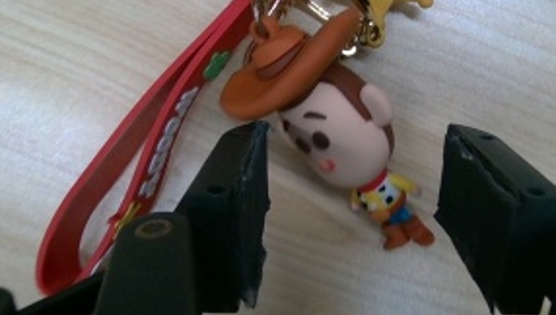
Is the surface at x=331, y=277 less than 5.3 centimeters out from the lens? (Y/N)
N
Which one is closer to the lens, the surface at x=387, y=209 or the surface at x=418, y=216, in this image? Answer in a sentence.
Of the two, the surface at x=387, y=209 and the surface at x=418, y=216, the one nearest the camera is the surface at x=387, y=209.
how far away is the surface at x=100, y=10 from the camera in this shot
A rough figure will do. Answer in a sentence.
The camera sees the surface at x=100, y=10 at a depth of 12 centimeters.
